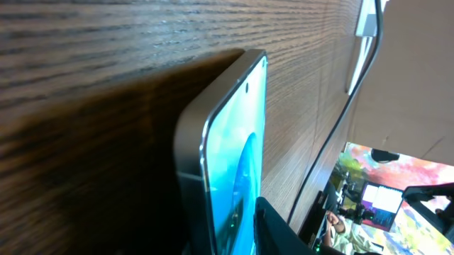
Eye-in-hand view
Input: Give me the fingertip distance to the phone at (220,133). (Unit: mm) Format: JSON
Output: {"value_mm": 52}
